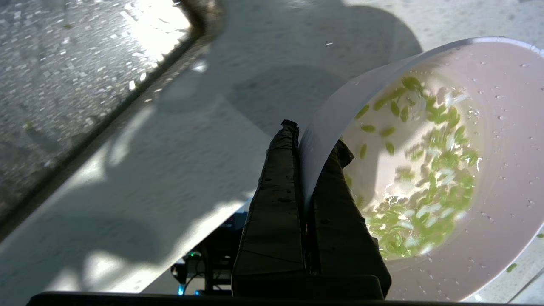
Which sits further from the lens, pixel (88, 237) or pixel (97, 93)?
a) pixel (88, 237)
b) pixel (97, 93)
a

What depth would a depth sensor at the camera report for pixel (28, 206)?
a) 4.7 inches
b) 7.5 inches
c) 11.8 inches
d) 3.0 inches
b

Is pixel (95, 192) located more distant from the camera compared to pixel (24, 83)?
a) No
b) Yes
b

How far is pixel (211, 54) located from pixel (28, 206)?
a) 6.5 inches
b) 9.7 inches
a

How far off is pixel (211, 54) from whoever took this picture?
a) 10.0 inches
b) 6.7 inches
b

